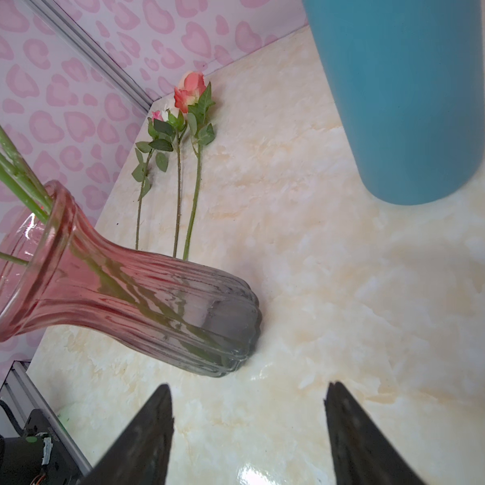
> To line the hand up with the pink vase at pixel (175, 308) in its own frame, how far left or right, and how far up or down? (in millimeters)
Left 57 millimeters / down 59 millimeters
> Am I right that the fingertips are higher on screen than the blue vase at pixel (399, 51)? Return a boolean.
False
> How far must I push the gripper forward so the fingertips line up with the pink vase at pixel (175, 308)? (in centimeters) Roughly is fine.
12 centimeters
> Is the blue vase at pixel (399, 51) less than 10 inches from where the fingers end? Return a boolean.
True
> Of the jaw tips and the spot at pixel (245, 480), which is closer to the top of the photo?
The jaw tips
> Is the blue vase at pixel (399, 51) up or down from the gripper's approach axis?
Up
